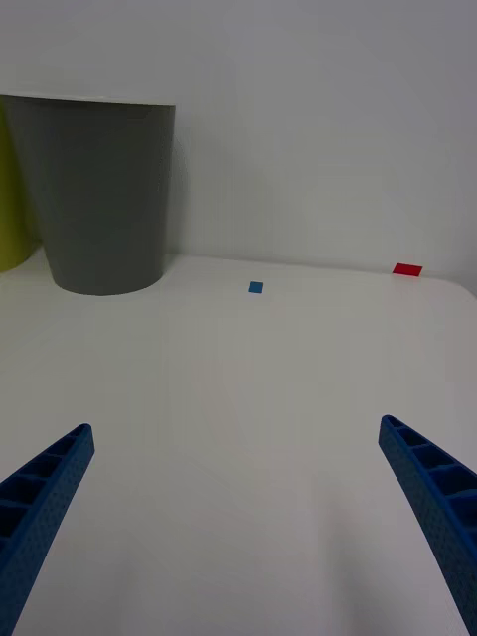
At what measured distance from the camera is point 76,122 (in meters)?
0.395

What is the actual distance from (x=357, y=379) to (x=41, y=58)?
0.599 m

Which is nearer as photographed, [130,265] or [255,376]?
[255,376]

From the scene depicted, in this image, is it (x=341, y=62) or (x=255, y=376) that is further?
(x=341, y=62)

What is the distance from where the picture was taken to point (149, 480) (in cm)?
27.1

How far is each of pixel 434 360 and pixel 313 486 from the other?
238 mm

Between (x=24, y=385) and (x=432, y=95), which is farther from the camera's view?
(x=432, y=95)

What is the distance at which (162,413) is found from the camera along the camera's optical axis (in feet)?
1.082

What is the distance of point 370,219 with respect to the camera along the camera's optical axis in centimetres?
61.4

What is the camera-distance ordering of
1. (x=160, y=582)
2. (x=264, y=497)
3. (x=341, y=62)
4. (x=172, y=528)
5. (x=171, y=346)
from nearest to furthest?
(x=160, y=582) < (x=172, y=528) < (x=264, y=497) < (x=171, y=346) < (x=341, y=62)

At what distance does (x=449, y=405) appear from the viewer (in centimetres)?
36.3

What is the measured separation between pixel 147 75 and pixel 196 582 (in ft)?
1.954

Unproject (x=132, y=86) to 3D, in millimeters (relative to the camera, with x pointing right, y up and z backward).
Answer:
(-144, 332, -549)

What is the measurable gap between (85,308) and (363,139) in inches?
17.65

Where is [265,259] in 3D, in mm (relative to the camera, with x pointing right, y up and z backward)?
(53, 103, -664)

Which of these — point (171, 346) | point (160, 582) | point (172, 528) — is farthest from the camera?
point (171, 346)

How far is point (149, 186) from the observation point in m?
0.473

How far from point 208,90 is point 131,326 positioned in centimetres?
35.1

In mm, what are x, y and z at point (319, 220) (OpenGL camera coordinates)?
(135, 161, -622)

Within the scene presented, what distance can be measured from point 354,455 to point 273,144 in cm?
45.3

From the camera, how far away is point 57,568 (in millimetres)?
216

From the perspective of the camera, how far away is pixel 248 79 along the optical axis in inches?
20.94

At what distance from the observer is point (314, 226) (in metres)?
0.628
